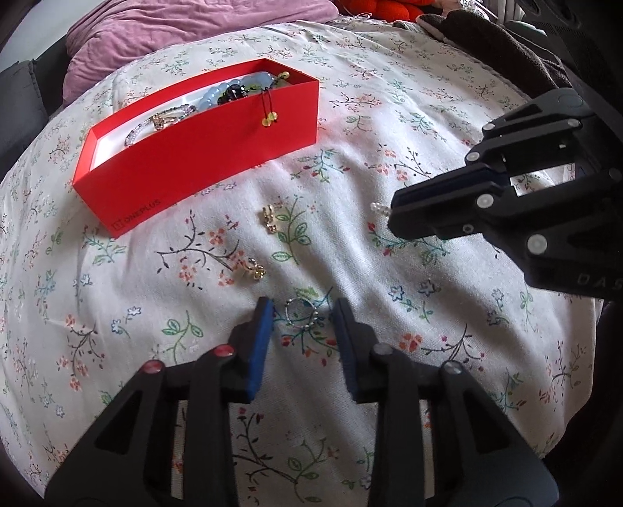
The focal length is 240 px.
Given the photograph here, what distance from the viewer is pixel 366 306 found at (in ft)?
0.381

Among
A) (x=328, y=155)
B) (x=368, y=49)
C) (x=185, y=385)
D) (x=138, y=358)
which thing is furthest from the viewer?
(x=368, y=49)

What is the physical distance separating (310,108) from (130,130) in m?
0.152

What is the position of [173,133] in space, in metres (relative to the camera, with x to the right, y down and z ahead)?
(-0.075, -0.065, 0.115)

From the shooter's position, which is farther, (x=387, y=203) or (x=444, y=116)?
(x=444, y=116)

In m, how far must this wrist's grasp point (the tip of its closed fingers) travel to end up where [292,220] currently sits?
0.051

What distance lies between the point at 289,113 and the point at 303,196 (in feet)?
0.204

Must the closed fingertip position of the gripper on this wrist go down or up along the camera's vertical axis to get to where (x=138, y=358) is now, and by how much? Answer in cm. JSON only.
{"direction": "down", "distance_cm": 2.5}

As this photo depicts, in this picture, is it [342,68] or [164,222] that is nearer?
[164,222]

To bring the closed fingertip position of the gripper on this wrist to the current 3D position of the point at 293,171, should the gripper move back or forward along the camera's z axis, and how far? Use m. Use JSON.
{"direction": "forward", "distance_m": 0.033}

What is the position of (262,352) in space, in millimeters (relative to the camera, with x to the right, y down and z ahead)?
(-15, 41, 84)

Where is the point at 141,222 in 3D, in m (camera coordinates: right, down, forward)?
(-0.115, -0.016, 0.145)

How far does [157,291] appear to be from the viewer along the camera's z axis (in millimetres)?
117

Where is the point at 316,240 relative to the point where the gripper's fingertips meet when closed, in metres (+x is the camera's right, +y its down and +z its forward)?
(0.009, -0.037, 0.005)

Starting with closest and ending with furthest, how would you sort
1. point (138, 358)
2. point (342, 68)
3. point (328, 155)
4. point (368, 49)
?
point (138, 358) → point (328, 155) → point (342, 68) → point (368, 49)

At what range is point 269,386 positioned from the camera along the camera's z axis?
0.094 m

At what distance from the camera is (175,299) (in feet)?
0.380

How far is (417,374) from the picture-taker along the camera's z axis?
64 mm

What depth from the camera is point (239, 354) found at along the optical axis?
0.076m

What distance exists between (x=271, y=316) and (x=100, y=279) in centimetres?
11.7

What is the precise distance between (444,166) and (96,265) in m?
0.278

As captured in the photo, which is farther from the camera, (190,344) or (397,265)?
(397,265)

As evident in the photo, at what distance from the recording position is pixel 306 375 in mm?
96

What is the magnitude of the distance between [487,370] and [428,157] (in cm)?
16.7

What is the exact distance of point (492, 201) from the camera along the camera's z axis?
0.064 m

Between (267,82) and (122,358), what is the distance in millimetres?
216

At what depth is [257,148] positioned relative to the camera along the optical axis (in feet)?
0.521
